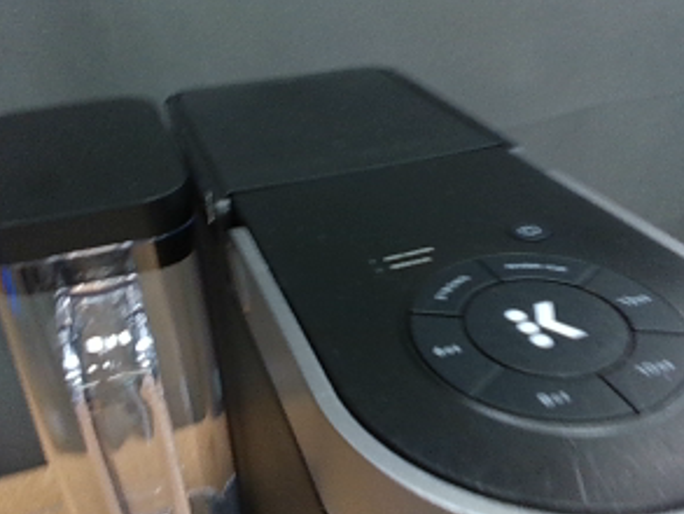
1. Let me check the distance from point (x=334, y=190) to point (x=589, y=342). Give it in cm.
10.7
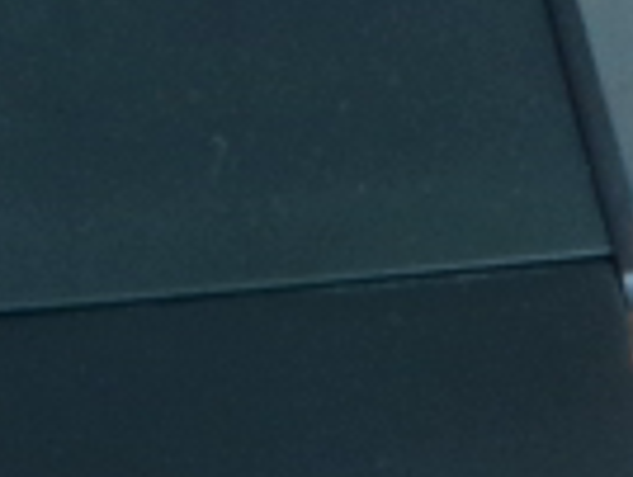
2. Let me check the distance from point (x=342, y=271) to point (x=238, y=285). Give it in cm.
1.6
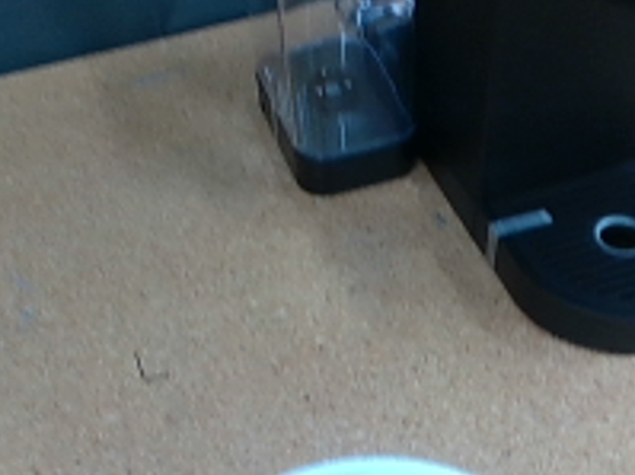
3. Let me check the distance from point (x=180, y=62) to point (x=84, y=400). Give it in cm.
29.4
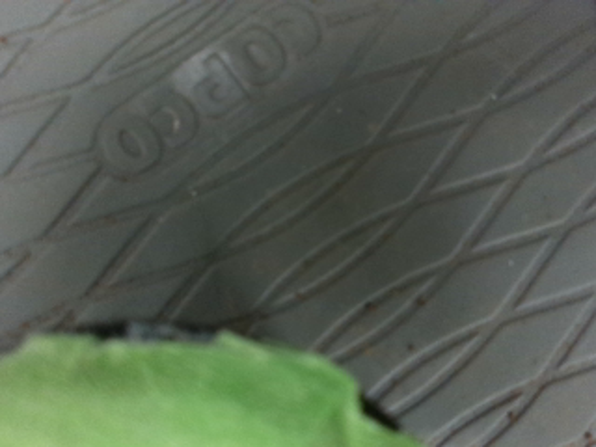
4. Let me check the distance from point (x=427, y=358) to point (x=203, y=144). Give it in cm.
4.3
